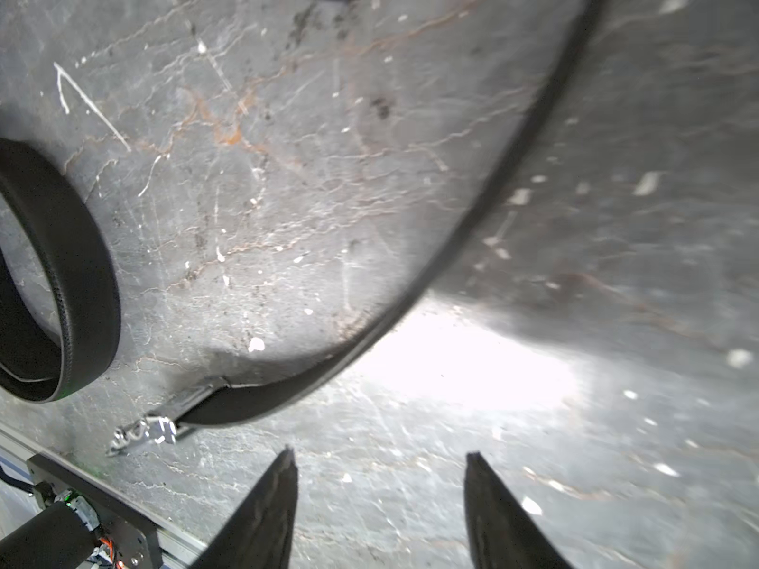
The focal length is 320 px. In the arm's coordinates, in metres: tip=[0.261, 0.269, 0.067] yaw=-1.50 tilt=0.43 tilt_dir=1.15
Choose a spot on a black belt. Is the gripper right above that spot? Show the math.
Black belt: pixel (41, 370)
Going straight down, the gripper lands at: (439, 369)
Gap right in the image ≈ -0.320 m
Gap up in the image ≈ -0.058 m
Image right, in the arm's axes = (cos(yaw), sin(yaw)) = (cos(-1.50), sin(-1.50)) = (0.071, -0.997)
Image up, in the arm's axes = (-sin(yaw), cos(yaw)) = (0.997, 0.071)
Move = gap right × image right + gap up × image up = -0.320 × (0.071, -0.997) + (-0.058) × (0.997, 0.071) = (-0.081, 0.315) m
New position = tip + move = (0.261, 0.269) + (-0.081, 0.315) = (0.180, 0.584) m
Length of the move = √((-0.081)² + 0.315²) = 0.325 m
Lined up (within 0.02 m)? 0.325 ≥ 0.02, so no
